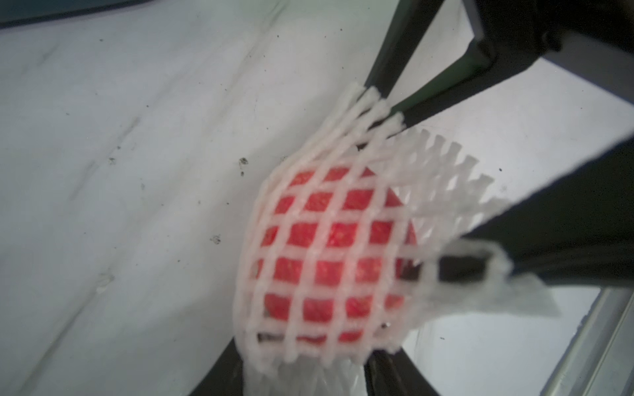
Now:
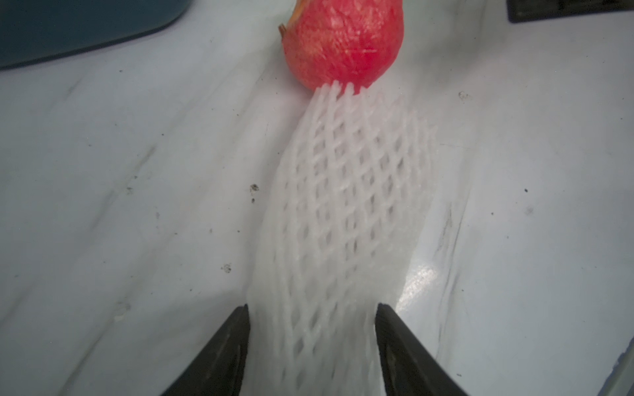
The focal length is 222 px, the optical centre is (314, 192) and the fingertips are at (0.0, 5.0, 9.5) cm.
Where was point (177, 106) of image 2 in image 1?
[163, 78]
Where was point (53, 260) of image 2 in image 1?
[29, 230]
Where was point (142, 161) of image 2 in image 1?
[125, 131]
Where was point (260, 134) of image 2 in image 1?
[248, 109]
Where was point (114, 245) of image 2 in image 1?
[95, 215]
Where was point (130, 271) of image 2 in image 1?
[114, 242]
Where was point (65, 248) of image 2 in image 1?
[42, 219]
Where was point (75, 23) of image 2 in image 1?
out of view
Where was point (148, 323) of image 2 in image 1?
[133, 294]
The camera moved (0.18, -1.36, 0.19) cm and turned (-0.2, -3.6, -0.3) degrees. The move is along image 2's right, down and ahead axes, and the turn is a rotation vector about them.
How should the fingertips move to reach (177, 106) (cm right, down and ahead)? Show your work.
Same point in image 1: (163, 78)
Lens distortion: small
Without the rotation = (163, 78) rotated by (0.2, 3.6, 0.3) degrees = (183, 81)
Disparity in y = 81 - 106 = -25 px
Pixels from centre = 81 - 192 = -111 px
Depth = (focal length · move down - pixels from centre · move ahead) / disparity = (222 · (-1.36) - (-111) · 0.19) / (-25) = (-301.92 - (-21.09)) / (-25) = -280.83 / (-25) = 11.2 cm
Right of the camera ≈ -6.9 cm
Down from the camera ≈ -4.1 cm
Offset = (right, down, depth) - fingertips = (-6.9, -4.1, 11.2) - (0.0, 5.0, 9.5) = (-6.9, -9.1, 1.7) cm
Between the fingers? no
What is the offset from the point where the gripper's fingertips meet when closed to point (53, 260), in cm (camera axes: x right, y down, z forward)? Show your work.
Same point in image 1: (29, 230)
Lens distortion: small
Without the rotation = (29, 230) rotated by (0.2, 3.6, 0.3) degrees = (63, 225)
Disparity in y = 225 - 260 = -35 px
Pixels from centre = 225 - 192 = 33 px
Depth = (focal length · move down - pixels from centre · move ahead) / disparity = (222 · (-1.36) - 33 · 0.19) / (-35) = (-301.92 - 6.27) / (-35) = -308.19 / (-35) = 8.8 cm
Right of the camera ≈ -10.4 cm
Down from the camera ≈ 2.5 cm
Offset = (right, down, depth) - fingertips = (-10.4, 2.5, 8.8) - (0.0, 5.0, 9.5) = (-10.4, -2.5, -0.7) cm
Between the fingers? no
